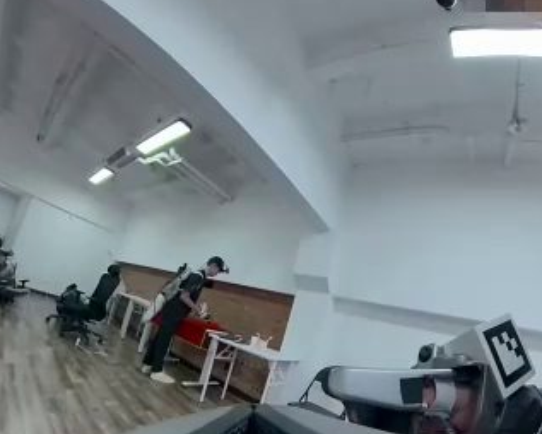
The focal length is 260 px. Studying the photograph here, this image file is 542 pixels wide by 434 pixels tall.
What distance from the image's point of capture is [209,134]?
11.260ft

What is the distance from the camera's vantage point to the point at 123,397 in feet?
5.340

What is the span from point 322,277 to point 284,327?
0.807 meters

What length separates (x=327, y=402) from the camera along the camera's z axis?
2.014 metres

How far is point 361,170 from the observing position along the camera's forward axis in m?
3.034

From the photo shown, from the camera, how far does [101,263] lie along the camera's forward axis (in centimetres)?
517.1

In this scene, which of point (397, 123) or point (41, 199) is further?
point (41, 199)

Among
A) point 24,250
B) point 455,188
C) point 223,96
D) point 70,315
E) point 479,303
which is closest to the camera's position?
point 223,96

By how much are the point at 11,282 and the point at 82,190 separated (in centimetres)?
264.4

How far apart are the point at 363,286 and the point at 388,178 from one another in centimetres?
123.1

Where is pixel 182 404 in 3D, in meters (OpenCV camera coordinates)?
(-0.840, 1.753, 1.918)

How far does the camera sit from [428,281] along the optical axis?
2100 mm

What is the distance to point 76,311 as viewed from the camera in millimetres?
2847

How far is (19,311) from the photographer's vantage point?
2.627 meters

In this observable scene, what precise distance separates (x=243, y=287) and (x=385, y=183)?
7.102ft

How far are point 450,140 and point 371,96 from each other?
2.883 ft

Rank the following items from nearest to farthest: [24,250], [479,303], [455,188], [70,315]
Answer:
1. [479,303]
2. [455,188]
3. [70,315]
4. [24,250]

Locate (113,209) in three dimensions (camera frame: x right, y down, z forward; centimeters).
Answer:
(-374.2, -32.3, 561.8)

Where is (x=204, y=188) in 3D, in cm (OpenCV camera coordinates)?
(-106.8, -47.8, 415.1)

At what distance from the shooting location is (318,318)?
2484 mm

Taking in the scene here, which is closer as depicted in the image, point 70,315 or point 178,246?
point 70,315

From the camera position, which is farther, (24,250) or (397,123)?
(24,250)

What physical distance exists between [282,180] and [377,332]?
1.628 meters
